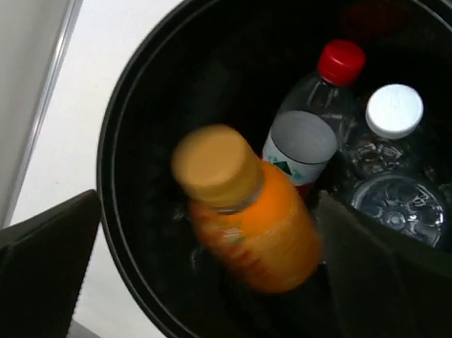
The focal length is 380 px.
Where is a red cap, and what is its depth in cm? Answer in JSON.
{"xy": [341, 63], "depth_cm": 25.9}
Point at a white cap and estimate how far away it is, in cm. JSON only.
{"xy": [394, 111], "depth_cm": 22.3}
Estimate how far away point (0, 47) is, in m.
0.649
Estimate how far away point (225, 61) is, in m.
0.288
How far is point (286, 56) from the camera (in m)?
0.279
